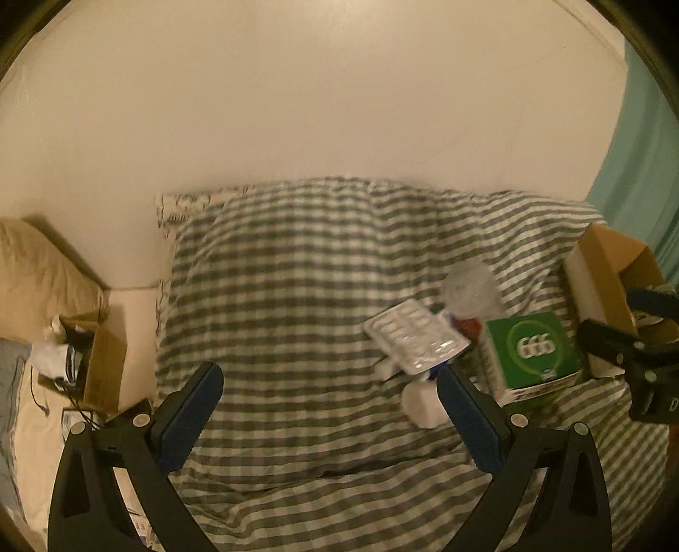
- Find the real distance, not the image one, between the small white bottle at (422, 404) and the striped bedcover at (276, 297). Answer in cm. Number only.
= 17.7
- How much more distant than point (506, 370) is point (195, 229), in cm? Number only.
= 11.7
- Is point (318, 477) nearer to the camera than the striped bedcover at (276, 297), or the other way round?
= point (318, 477)
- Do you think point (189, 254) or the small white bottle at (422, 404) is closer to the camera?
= small white bottle at (422, 404)
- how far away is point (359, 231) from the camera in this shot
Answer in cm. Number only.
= 29.6
